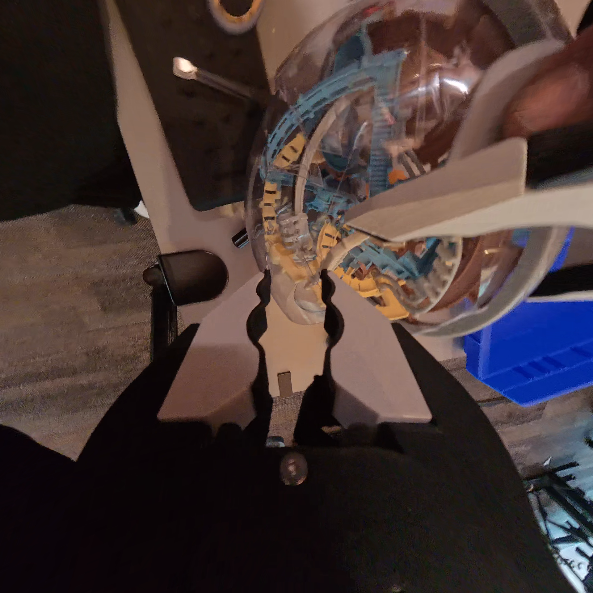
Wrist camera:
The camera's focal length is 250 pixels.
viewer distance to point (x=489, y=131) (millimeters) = 79
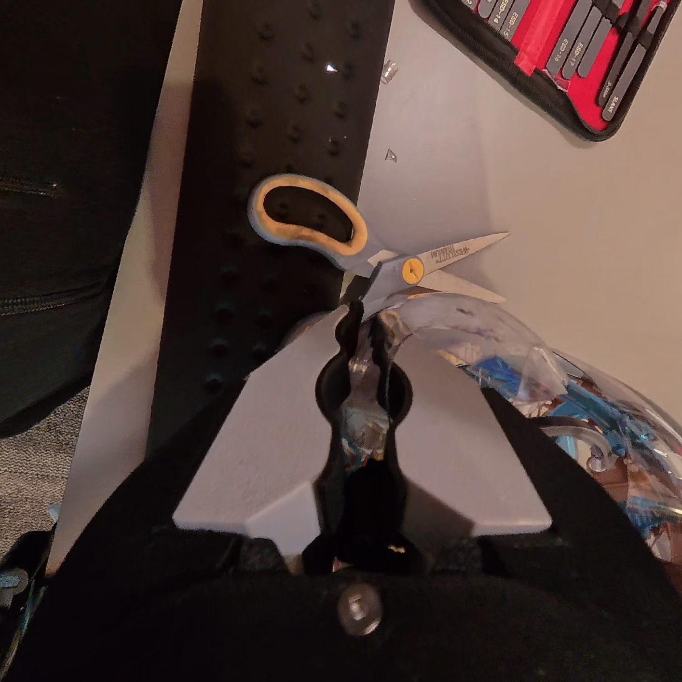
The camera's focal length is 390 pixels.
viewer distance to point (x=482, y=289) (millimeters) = 289
